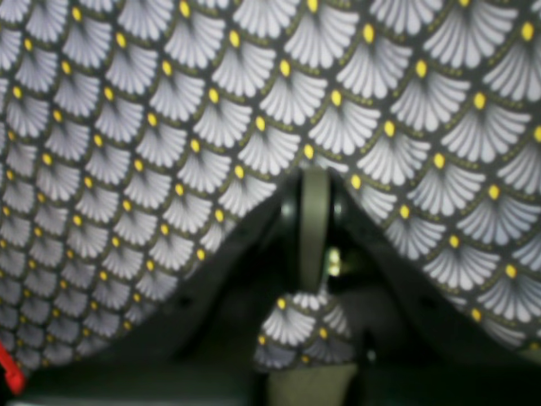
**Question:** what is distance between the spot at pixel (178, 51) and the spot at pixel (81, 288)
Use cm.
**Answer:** ~17.4 centimetres

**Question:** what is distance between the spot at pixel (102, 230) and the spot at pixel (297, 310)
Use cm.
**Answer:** ~13.2 centimetres

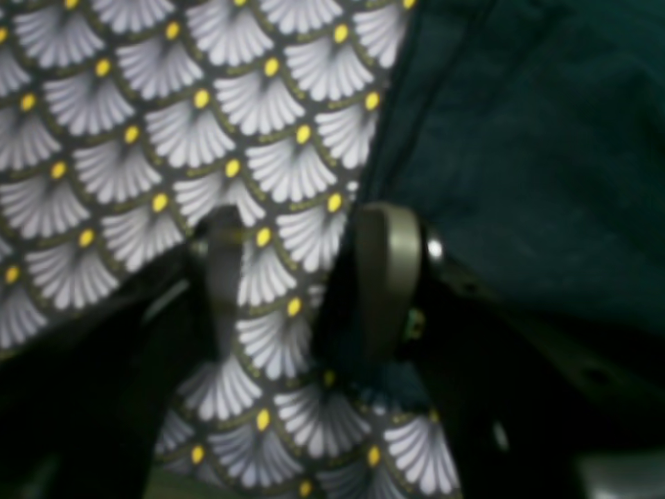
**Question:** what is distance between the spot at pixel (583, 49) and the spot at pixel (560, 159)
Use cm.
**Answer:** ~4.3 centimetres

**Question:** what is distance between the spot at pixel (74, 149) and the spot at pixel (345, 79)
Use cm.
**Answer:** ~10.0 centimetres

